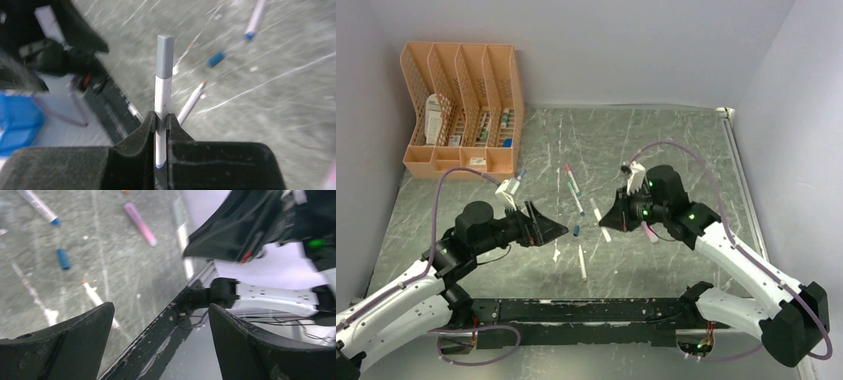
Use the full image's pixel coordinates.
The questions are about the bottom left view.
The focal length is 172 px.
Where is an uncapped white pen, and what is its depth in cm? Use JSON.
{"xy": [97, 298], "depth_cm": 30.2}
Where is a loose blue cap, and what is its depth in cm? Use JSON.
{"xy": [62, 258], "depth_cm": 26.4}
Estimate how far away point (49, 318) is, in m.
0.244
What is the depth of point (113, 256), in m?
0.351
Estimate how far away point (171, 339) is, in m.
0.451
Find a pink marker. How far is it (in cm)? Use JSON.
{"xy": [140, 223], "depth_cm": 41.3}
